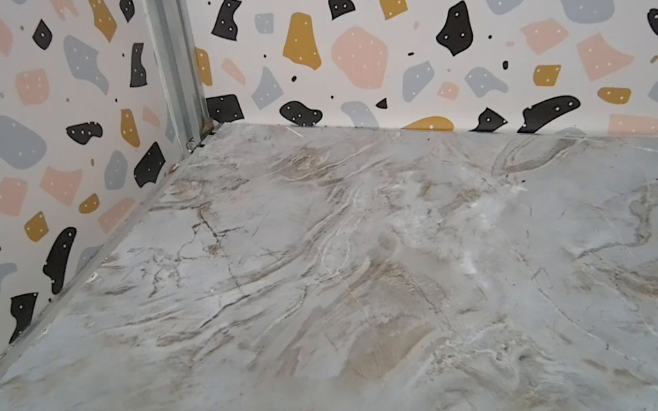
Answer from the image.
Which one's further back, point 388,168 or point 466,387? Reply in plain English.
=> Of point 388,168 and point 466,387, the one sitting further away is point 388,168.
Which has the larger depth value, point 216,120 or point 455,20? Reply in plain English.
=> Of point 216,120 and point 455,20, the one sitting further away is point 216,120.
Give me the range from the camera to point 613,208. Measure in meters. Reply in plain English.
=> Point 613,208 sits 0.352 metres from the camera.
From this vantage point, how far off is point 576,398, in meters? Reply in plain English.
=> Point 576,398 appears at a camera distance of 0.232 metres.
